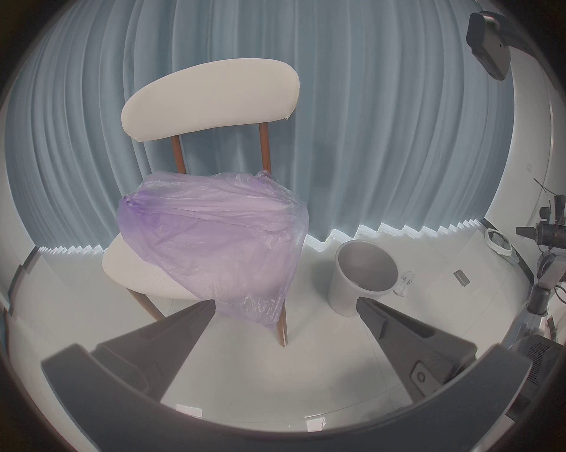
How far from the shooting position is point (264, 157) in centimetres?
48.8

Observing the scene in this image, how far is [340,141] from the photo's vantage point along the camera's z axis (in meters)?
0.535

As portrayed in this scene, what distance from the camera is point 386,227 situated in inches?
39.01

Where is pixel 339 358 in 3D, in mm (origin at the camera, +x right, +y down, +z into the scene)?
(202, 464, 416)

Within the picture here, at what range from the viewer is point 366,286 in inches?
22.17

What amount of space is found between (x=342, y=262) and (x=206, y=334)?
60.9 centimetres

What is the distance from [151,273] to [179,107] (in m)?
0.424

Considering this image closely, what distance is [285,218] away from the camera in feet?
0.976

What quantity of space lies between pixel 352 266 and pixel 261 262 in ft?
1.649

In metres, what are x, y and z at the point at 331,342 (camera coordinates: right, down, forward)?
(0.182, 0.425, 0.471)

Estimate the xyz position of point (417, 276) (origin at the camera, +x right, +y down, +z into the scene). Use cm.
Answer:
(74.7, 27.2, 65.0)

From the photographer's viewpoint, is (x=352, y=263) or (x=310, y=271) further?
(x=310, y=271)

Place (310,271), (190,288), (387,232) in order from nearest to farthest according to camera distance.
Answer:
(190,288) → (310,271) → (387,232)

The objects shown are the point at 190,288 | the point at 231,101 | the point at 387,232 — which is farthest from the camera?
the point at 387,232

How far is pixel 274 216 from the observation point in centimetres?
30.2

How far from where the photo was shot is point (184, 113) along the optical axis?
316 mm

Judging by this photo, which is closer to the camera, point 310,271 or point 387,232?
point 310,271

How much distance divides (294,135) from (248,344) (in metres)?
0.798

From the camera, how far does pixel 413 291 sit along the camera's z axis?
1.927 ft

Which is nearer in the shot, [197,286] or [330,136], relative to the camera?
[197,286]

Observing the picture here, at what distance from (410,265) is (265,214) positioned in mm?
923

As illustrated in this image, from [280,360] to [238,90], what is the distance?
0.821m

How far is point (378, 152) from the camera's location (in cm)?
57.5
